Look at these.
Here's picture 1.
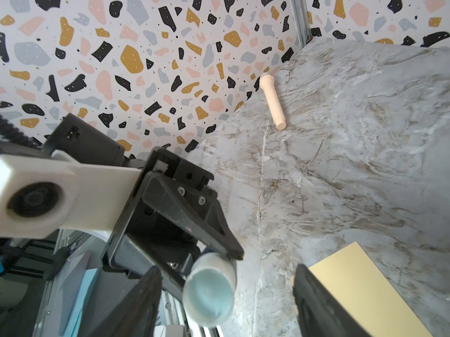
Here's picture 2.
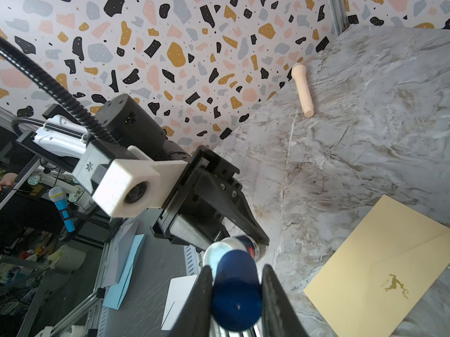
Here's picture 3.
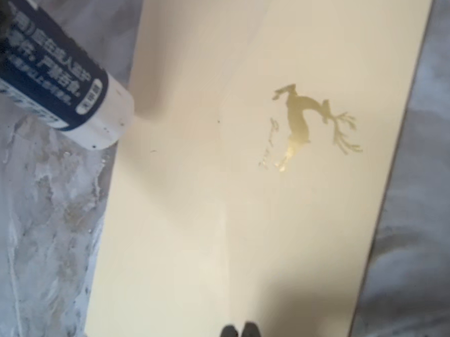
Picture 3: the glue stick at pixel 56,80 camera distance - 0.097 m.
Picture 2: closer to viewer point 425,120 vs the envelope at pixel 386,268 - The envelope at pixel 386,268.
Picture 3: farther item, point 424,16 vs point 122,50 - Point 122,50.
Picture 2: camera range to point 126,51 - 0.598 m.
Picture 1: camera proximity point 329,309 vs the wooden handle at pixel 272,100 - Point 329,309.
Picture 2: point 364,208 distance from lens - 0.335 m.
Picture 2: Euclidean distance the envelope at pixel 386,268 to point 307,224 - 0.136 m.
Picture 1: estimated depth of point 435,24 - 0.408 m.
